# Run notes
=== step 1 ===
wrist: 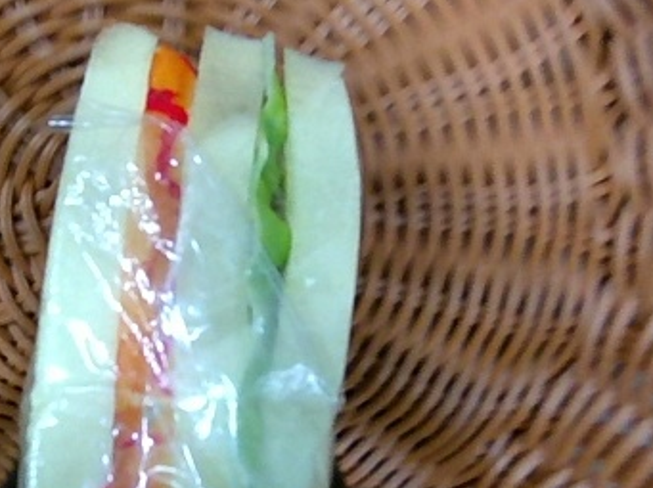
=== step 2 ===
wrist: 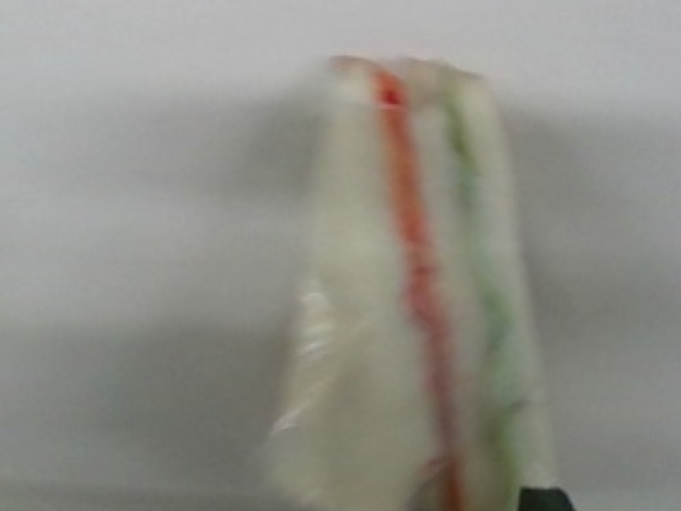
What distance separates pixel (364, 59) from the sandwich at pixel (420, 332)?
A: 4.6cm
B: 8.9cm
B
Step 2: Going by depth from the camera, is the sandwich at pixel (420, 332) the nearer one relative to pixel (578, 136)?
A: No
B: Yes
B
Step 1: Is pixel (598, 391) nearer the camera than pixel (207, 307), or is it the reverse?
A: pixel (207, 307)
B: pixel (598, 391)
A
